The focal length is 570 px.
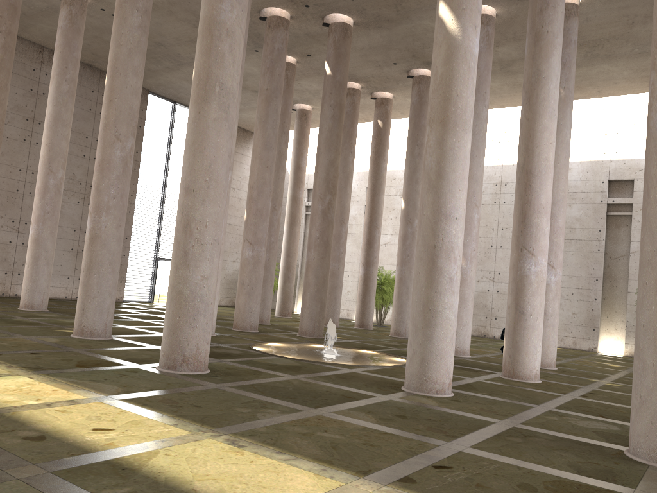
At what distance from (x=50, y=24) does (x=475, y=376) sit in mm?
19960

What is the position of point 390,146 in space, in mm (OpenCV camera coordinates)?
(3359, -5412, 30866)

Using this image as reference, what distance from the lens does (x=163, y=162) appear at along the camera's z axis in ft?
95.9

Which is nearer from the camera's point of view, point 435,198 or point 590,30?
point 435,198

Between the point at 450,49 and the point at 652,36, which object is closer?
the point at 652,36

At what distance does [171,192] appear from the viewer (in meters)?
29.9

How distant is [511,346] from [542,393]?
5.76 ft

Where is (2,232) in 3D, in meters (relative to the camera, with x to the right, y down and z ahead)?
(-13.02, -0.58, 22.75)

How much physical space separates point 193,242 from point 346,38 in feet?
39.0

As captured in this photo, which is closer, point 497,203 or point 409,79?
point 409,79

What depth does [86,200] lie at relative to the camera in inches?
1009

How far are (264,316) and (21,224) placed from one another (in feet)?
35.7

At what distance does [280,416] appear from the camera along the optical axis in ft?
22.5

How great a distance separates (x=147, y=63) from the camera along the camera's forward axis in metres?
24.7

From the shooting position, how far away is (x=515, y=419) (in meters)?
8.06

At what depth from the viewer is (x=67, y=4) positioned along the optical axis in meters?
18.6

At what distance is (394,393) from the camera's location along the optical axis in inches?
362

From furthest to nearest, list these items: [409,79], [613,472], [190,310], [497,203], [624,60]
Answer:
[497,203] > [409,79] > [624,60] > [190,310] > [613,472]

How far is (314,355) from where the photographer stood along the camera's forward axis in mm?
13371

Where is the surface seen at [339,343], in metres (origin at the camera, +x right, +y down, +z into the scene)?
(0.31, 2.87, 16.82)

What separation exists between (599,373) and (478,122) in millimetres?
7852

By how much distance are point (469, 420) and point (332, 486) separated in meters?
3.65

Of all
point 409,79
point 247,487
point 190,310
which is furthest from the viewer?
point 409,79
